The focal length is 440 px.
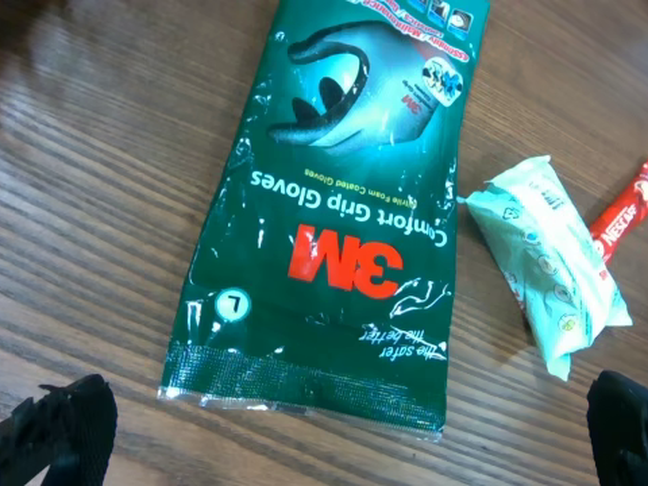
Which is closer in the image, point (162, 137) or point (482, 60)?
point (162, 137)

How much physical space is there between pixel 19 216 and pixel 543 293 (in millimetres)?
266

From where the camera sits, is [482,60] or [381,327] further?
[482,60]

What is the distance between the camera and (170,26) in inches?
9.65

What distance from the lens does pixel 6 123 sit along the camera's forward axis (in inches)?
8.26

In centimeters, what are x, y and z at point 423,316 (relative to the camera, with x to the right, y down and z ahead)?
(5.3, 3.9, 22.8)

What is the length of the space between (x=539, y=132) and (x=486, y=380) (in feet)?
0.613

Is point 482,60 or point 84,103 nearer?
point 84,103

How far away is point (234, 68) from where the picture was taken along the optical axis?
0.821 ft

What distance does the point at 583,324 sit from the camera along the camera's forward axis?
0.772 feet

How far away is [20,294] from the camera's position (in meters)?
0.195

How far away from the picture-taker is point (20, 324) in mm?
193

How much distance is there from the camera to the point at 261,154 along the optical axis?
229 millimetres

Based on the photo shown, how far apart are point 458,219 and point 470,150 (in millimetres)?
52

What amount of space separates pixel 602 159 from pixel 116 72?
34.2cm

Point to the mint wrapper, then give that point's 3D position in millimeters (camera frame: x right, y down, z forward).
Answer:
(550, 263), at (126, 12, 234)

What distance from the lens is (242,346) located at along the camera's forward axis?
8.07 inches

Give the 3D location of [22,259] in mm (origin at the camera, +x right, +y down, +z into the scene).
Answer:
(-129, 7, 199)
